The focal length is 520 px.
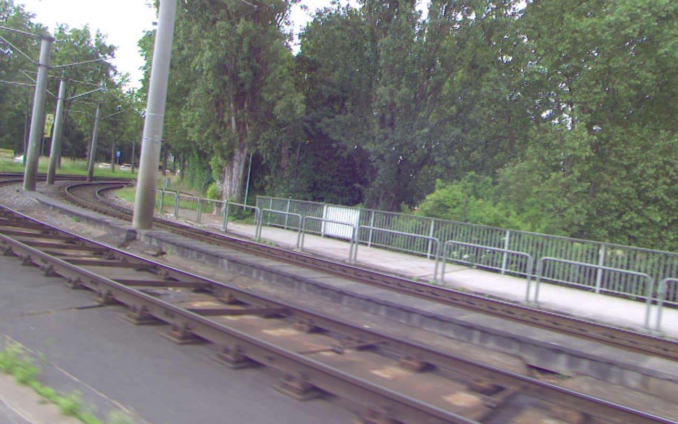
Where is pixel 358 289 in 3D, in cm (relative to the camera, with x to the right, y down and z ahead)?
(28, 102, 713)

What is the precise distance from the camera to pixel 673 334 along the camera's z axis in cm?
825

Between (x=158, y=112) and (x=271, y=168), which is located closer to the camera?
(x=158, y=112)

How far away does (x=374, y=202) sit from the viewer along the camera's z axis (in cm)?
2723

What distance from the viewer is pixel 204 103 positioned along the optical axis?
24.3 m

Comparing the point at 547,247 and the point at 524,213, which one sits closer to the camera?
the point at 547,247

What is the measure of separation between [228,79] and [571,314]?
692 inches

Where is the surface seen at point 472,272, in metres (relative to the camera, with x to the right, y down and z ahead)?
(3.55, 1.53, 13.56)

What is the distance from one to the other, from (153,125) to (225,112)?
13639 millimetres

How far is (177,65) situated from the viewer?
26851mm

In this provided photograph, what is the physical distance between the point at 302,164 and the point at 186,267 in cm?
1848

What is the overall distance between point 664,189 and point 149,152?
2297 centimetres

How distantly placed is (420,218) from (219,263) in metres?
8.14

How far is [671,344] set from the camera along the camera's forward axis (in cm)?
679

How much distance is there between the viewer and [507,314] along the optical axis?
688 cm

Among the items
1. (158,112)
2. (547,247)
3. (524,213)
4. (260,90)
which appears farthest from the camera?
(260,90)

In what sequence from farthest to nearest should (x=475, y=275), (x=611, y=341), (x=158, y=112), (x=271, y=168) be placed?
(x=271, y=168) → (x=475, y=275) → (x=158, y=112) → (x=611, y=341)

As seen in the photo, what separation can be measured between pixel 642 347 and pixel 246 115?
70.8ft

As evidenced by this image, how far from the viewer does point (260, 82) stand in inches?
987

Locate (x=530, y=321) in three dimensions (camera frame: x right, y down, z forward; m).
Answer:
(3.04, 1.67, 8.00)

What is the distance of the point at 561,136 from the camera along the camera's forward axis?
23.3m

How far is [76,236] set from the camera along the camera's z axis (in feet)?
41.5
